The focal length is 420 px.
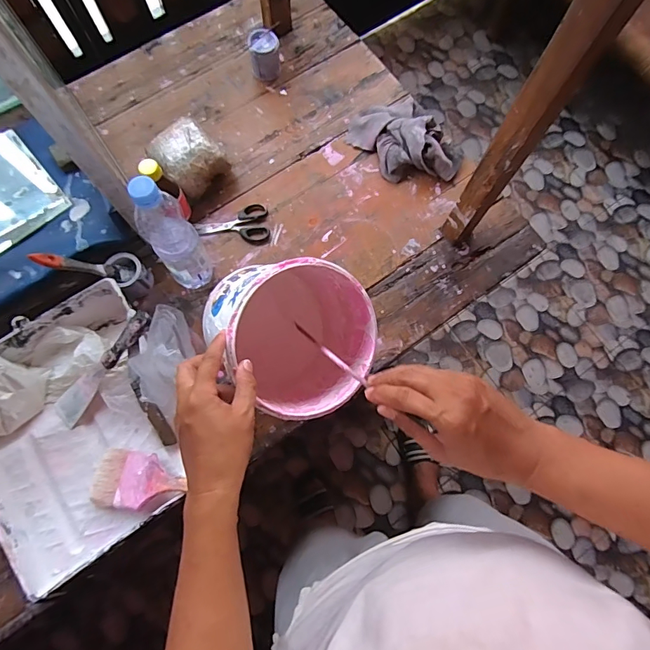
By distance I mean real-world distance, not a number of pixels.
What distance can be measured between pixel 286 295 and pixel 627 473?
467 mm

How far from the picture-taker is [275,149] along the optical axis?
77.9 cm

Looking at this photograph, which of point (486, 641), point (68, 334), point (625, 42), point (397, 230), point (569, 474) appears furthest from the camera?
point (625, 42)

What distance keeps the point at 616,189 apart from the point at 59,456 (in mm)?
1955

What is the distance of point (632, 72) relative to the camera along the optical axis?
1475 millimetres

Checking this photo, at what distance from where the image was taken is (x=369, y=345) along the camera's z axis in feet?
1.698

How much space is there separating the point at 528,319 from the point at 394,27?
1355mm

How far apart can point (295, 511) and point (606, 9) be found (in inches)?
51.27

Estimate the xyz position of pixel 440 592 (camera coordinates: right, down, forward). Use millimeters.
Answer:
(84, 195, 303)

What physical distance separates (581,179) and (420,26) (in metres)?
0.941

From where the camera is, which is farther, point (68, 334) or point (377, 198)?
point (377, 198)

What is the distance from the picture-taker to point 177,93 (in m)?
0.800

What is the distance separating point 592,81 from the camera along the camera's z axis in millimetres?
1588

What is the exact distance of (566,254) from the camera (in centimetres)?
153.4

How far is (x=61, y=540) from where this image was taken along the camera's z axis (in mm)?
576

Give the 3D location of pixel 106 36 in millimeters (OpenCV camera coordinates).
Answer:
(-596, -788, 1135)

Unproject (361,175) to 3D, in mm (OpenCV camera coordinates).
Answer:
(67, -275, 769)

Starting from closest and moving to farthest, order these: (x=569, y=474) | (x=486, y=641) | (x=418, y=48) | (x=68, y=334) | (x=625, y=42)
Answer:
(x=486, y=641) < (x=569, y=474) < (x=68, y=334) < (x=625, y=42) < (x=418, y=48)

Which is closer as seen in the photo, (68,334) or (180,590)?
(180,590)

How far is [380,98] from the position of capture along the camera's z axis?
809mm

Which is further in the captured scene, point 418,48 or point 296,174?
point 418,48

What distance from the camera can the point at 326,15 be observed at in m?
0.858

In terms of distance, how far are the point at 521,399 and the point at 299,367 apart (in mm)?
1065
